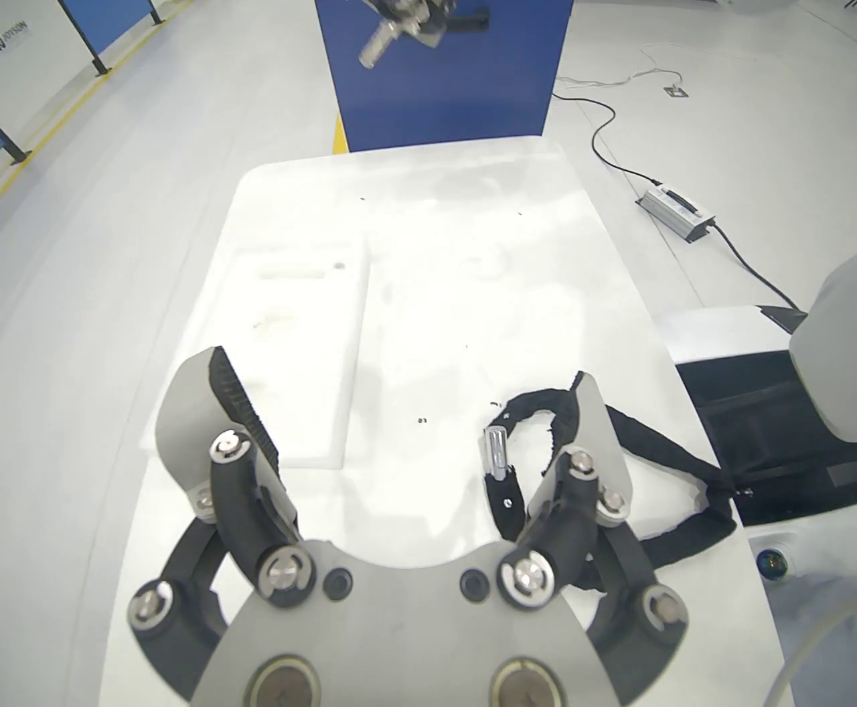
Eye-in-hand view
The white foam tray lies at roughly 39cm from the camera.
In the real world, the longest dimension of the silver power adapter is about 29cm.
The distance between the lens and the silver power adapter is 119cm.
